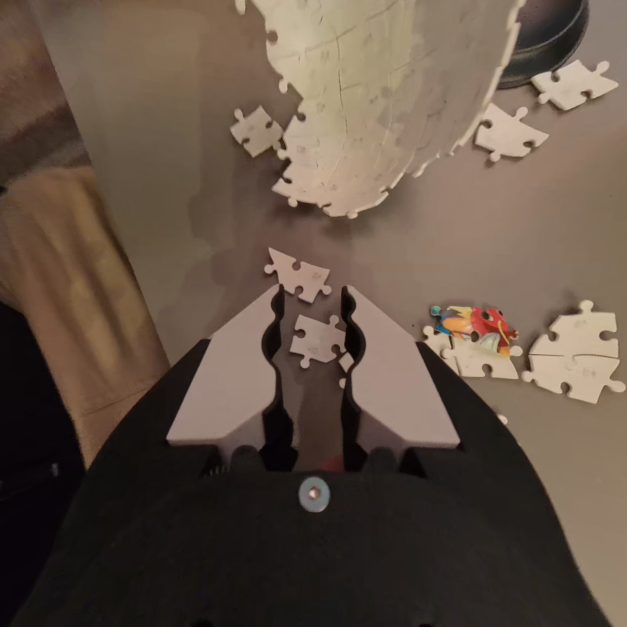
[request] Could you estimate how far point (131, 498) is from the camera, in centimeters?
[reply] 5.2 cm
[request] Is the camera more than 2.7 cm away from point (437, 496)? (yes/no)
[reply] Yes
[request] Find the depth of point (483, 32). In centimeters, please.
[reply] 9.3 cm
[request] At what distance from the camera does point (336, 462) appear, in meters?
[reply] 0.150 m
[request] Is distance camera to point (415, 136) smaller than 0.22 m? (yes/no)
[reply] Yes
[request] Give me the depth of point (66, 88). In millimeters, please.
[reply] 203 mm
